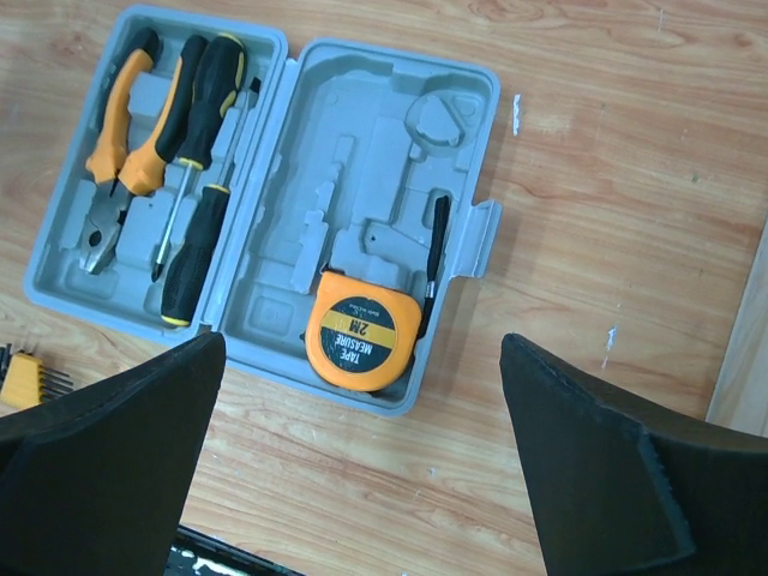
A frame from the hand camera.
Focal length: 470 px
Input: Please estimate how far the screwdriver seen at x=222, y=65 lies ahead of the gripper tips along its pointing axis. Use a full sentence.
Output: The fingertips would draw even with the screwdriver seen at x=222, y=65 after a forward move of 7.9 in.
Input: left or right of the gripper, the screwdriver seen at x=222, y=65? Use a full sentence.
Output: To bring the tool in line with the screwdriver seen at x=222, y=65, nudge it left.
